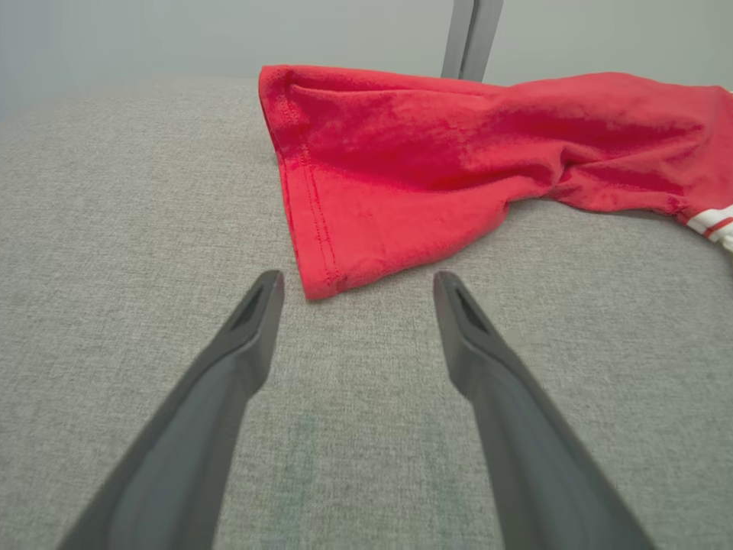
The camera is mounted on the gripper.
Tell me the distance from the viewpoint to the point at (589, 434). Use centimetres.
From the lens, the point at (589, 434) is about 15.1 cm away.
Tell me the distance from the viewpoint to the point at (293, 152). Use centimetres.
From the lens, the point at (293, 152) is about 24.0 cm away.
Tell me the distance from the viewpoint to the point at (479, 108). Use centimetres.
From the lens, the point at (479, 108) is about 20.8 cm away.
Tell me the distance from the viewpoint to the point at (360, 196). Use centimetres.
From the lens, the point at (360, 196) is about 22.6 cm away.
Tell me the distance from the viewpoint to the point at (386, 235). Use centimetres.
From the lens, the point at (386, 235) is about 19.4 cm away.
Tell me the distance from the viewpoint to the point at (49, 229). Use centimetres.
From the lens, the point at (49, 229) is about 19.9 cm away.
